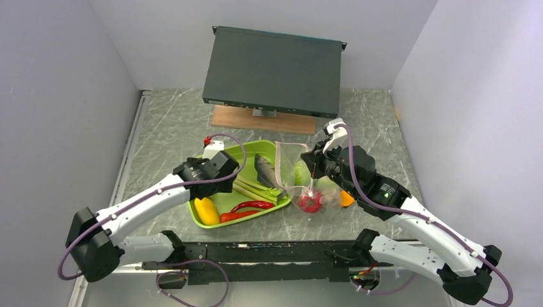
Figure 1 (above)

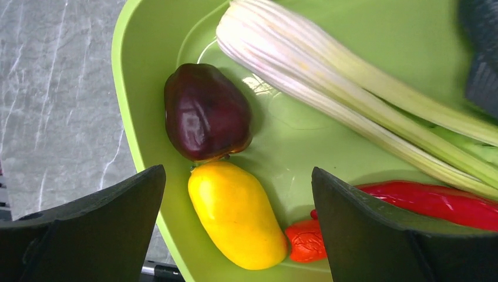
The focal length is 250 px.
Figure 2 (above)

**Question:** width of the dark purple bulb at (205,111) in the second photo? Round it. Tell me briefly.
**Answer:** roughly 7 cm

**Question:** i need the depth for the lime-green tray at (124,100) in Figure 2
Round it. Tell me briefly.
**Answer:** Its depth is about 18 cm.

